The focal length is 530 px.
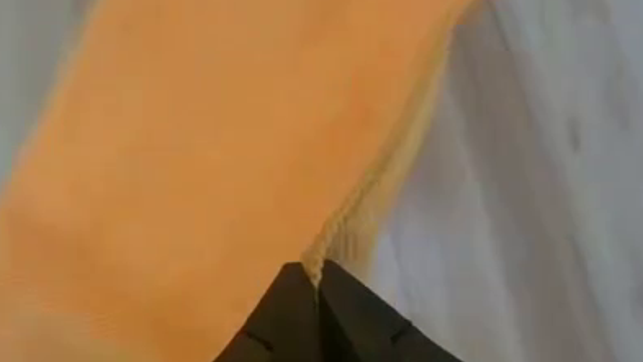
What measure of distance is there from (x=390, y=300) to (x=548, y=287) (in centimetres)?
6.7

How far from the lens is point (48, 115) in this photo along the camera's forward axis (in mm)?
238

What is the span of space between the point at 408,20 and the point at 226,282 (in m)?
0.150

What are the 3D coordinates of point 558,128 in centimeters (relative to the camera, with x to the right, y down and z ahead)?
(10.6, -2.3, 25.7)

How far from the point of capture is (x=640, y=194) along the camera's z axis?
0.251 metres

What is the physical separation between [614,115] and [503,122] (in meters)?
0.050

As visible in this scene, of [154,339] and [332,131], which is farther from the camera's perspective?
[332,131]

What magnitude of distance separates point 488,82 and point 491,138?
1.09 inches

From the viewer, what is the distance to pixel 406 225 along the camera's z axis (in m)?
0.237

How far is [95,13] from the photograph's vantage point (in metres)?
0.255

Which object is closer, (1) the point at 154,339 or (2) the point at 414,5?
(1) the point at 154,339

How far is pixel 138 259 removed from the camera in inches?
8.57

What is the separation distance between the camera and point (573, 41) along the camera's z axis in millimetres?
270

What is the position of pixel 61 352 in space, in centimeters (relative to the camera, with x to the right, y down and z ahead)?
(-10.5, 7.0, 20.3)

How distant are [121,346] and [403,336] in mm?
166

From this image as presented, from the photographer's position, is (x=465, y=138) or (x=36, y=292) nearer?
(x=36, y=292)

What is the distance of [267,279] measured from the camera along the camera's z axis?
22.0 centimetres

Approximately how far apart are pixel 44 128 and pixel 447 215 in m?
0.188

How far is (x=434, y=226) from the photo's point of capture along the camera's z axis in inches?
9.38

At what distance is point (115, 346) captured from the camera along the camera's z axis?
20.5 cm

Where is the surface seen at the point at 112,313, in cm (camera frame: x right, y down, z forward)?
(-8.6, 5.5, 20.9)
